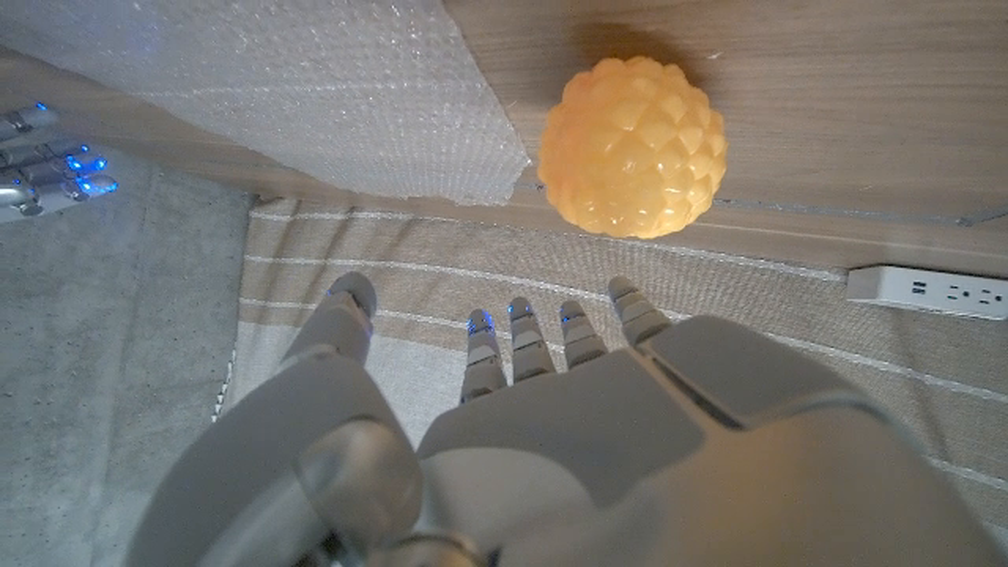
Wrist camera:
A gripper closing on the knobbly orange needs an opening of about 9.8 centimetres.
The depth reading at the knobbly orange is 15.9 centimetres.
